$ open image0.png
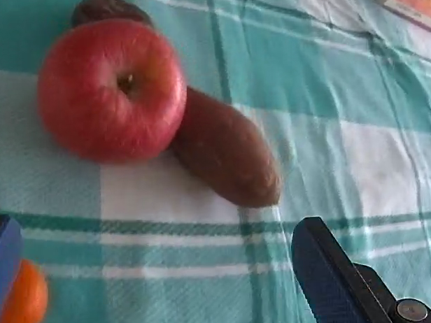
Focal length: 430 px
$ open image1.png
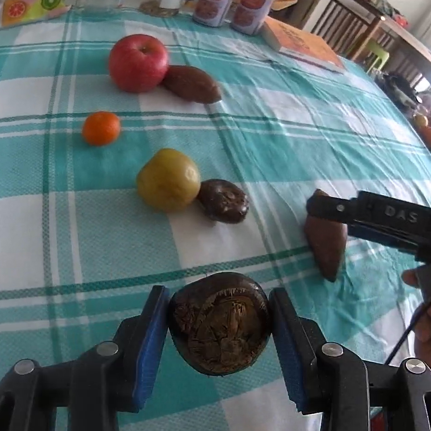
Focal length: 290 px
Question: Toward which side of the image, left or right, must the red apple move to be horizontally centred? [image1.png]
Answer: Right.

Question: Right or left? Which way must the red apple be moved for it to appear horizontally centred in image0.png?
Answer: Right.

